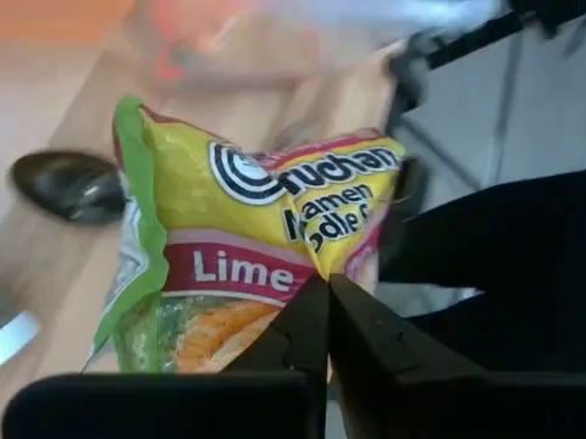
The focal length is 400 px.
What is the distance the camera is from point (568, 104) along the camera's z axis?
2583mm

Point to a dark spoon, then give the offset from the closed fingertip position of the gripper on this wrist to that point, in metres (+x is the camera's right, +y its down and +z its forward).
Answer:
(70, 189), offset (-0.138, -0.037, 0.115)

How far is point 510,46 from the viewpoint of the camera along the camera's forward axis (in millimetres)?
2214

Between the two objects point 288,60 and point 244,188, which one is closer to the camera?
point 244,188

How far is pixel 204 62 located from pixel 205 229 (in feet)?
0.648

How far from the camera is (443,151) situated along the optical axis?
1748 millimetres

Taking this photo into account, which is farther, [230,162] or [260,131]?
[260,131]

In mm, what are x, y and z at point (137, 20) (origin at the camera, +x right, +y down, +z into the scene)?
(-103, -132, 261)

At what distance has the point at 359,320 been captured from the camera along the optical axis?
76 mm

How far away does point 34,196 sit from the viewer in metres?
0.217

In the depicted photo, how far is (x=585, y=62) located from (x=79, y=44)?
3563mm

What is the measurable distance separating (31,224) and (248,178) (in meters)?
0.173

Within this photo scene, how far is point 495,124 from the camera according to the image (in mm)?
2025

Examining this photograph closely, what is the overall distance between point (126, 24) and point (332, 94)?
0.175m

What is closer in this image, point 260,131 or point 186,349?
point 186,349

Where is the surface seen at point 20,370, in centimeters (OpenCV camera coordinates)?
(-14.5, 8.0, 20.7)

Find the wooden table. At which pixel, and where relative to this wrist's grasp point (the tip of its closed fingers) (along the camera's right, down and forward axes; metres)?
[11, 110], offset (-0.166, -0.081, 0.108)

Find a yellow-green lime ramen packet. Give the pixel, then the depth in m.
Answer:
[249, 238], 0.104 m

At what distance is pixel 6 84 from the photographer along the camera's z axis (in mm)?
217

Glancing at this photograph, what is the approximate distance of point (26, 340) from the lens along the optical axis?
180 millimetres
